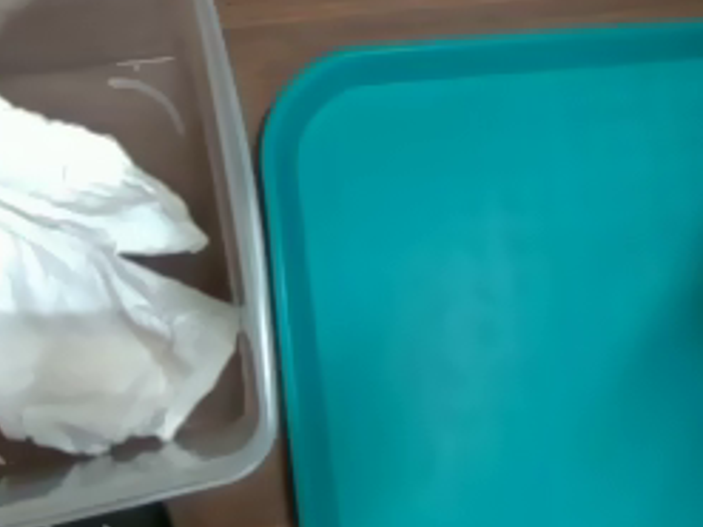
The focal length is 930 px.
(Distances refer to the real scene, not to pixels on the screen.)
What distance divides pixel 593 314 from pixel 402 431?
9.9cm

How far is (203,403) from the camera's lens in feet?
1.25

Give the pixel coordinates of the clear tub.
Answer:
[223,192]

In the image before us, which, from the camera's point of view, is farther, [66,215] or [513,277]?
[513,277]

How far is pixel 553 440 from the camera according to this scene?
39.8 centimetres

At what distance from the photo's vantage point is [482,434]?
0.40 m

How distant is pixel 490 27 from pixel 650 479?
8.54 inches

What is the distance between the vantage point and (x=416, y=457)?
39.3 centimetres

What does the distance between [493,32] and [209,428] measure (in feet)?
0.71

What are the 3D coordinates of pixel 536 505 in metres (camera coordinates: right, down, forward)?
(0.080, 0.104, 0.394)

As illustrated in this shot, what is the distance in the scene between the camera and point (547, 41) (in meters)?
0.41

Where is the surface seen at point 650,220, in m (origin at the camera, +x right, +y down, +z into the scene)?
(0.137, -0.019, 0.414)

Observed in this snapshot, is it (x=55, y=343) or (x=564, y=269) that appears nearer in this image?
(x=55, y=343)

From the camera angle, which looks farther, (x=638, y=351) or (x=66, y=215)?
(x=638, y=351)

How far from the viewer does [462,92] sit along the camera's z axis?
1.360 ft

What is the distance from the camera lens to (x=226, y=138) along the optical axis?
0.31 metres

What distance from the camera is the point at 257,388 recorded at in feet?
1.01

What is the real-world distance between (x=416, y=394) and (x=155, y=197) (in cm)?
13.6
